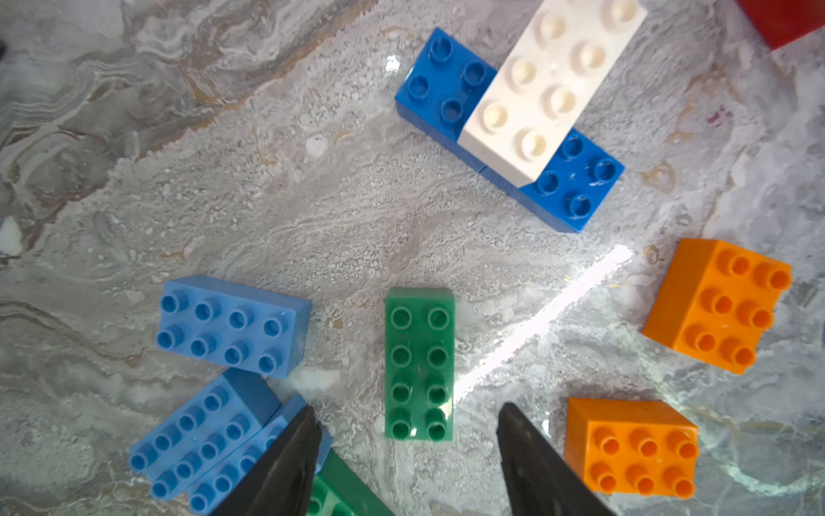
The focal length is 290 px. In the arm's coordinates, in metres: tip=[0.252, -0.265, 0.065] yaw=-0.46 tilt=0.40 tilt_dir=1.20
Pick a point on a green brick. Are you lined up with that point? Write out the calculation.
Green brick: pixel (419, 323)
Going straight down, the gripper lands at: (412, 367)
Offset right in the picture ≈ 0.004 m
Offset up in the picture ≈ 0.019 m
Picture right, in the arm's axes = (cos(yaw), sin(yaw)) = (cos(-0.46), sin(-0.46)) = (0.896, -0.444)
Picture up, in the arm's axes = (-sin(yaw), cos(yaw)) = (0.444, 0.896)
Move = offset right × picture right + offset up × picture up = 0.004 × (0.896, -0.444) + 0.019 × (0.444, 0.896) = (0.012, 0.015) m
Goal = tip + move = (0.252, -0.265) + (0.012, 0.015) = (0.264, -0.250) m
Length of the move = √(0.012² + 0.015²) = 0.019 m
Lined up (within 0.02 m)? 0.019 < 0.02, so yes
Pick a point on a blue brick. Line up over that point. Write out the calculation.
Blue brick: pixel (233, 325)
Going straight down, the gripper lands at: (412, 367)
Offset right in the picture ≈ -0.080 m
Offset up in the picture ≈ 0.019 m
Picture right, in the arm's axes = (cos(yaw), sin(yaw)) = (cos(-0.46), sin(-0.46)) = (0.896, -0.444)
Picture up, in the arm's axes = (-sin(yaw), cos(yaw)) = (0.444, 0.896)
Move = offset right × picture right + offset up × picture up = -0.080 × (0.896, -0.444) + 0.019 × (0.444, 0.896) = (-0.063, 0.053) m
Goal = tip + move = (0.252, -0.265) + (-0.063, 0.053) = (0.189, -0.212) m
Length of the move = √((-0.063)² + 0.053²) = 0.082 m
Lined up before moving (within 0.02 m)? 0.082 ≥ 0.02, so no
